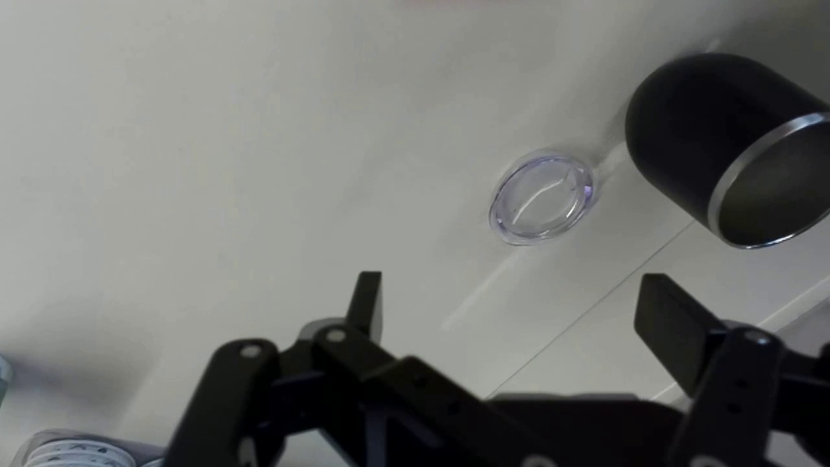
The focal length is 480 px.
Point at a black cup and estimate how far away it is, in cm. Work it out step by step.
Position in the image: (727, 128)
Endpoints: (685, 210), (788, 80)
Size in the image = √((788 − 685)² + (210 − 80)²) = 166 px
True size ≈ 8.6 cm
Depth = focal length × true size / size in the image = 480 × 8.6 / 166 = 24.9 cm
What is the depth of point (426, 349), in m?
0.454
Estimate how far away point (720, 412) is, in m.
0.083
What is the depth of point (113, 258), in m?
0.333
